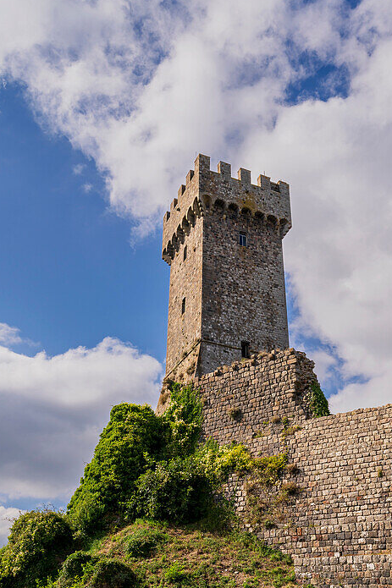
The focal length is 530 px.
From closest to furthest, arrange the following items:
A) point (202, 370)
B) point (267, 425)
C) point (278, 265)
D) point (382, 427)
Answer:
1. point (382, 427)
2. point (267, 425)
3. point (202, 370)
4. point (278, 265)

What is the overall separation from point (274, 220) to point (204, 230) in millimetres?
5000

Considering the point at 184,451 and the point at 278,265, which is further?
the point at 278,265

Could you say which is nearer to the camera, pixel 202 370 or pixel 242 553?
pixel 242 553

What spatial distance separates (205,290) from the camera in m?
29.0

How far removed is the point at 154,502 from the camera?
62.7 feet

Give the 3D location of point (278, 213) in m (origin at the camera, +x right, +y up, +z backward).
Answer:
(5.16, 4.93, -33.24)

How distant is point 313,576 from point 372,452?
4.18 metres

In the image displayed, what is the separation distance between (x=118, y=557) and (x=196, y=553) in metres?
2.69

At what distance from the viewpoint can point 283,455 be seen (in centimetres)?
1830

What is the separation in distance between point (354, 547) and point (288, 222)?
72.3 feet

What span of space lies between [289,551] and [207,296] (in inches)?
596

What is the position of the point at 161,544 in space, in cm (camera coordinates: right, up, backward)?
(-117, -847, -1724)

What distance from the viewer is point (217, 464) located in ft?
64.3

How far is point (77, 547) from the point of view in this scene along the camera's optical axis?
63.2ft

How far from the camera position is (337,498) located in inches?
636

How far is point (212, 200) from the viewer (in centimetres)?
3166

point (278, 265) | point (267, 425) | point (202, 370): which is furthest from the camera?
point (278, 265)

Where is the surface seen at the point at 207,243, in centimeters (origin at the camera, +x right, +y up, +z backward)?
(69, 285, -3053)

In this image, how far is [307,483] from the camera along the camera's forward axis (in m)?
17.1

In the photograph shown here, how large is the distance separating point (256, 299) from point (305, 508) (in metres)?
15.0

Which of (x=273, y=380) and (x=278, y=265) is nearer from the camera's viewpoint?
(x=273, y=380)

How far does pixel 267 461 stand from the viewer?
18.5 meters
